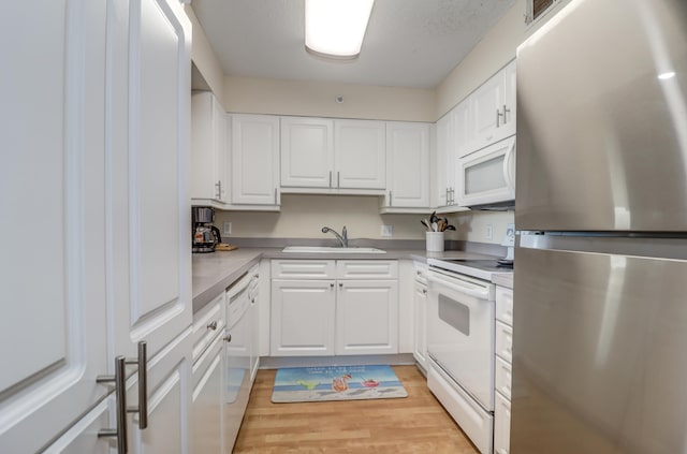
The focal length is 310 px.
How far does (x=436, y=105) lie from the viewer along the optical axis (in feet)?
9.43

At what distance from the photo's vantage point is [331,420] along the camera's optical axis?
1.82 meters

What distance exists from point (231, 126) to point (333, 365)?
7.05 feet

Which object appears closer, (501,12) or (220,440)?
(220,440)

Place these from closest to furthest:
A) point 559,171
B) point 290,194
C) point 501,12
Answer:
point 559,171 < point 501,12 < point 290,194

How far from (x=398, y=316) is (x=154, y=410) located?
2067 millimetres

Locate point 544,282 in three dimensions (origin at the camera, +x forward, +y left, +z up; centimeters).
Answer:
(82, -53, -15)

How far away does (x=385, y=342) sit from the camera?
2.48m

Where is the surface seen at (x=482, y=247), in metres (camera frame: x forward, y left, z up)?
(2.48, -1.10, -0.16)

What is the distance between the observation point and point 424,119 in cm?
287

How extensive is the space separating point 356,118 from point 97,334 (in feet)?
8.68

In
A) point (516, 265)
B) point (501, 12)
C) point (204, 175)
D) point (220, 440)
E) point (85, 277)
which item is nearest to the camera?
point (85, 277)

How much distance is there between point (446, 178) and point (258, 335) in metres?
1.94

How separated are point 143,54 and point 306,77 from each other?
2.32 m

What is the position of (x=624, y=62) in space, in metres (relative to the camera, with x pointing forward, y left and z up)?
(0.63, -0.56, 0.33)

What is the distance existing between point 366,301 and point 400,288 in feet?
0.97

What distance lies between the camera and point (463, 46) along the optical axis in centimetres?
223

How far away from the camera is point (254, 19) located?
1.95 m

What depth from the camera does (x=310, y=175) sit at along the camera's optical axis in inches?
108

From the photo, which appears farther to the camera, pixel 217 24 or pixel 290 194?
pixel 290 194

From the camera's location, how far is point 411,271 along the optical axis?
2502 mm

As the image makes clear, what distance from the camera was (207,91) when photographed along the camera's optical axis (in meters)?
2.28

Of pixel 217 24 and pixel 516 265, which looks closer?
pixel 516 265
